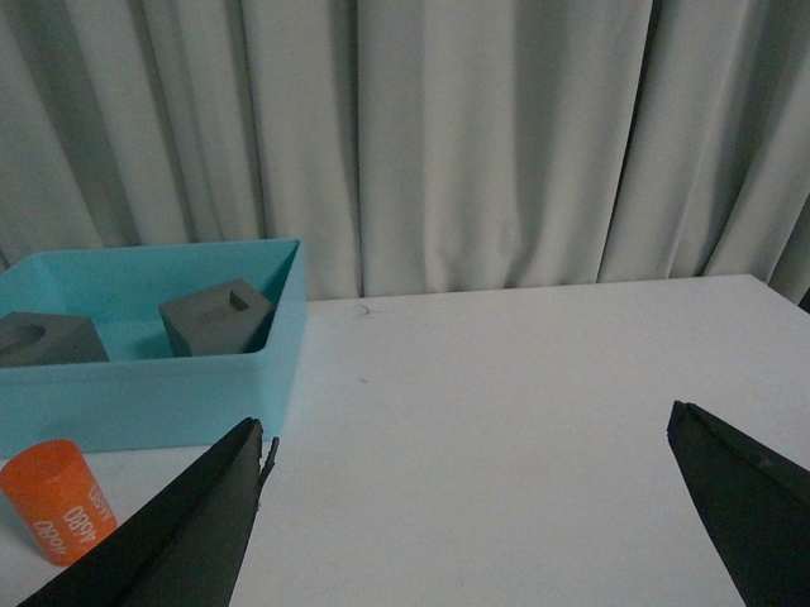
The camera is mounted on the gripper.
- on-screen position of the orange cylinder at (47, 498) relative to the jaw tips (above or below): below
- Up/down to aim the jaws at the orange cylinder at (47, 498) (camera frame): down
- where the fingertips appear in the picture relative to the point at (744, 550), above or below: above
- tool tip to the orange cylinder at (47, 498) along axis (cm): 14
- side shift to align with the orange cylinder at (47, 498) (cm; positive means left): 24
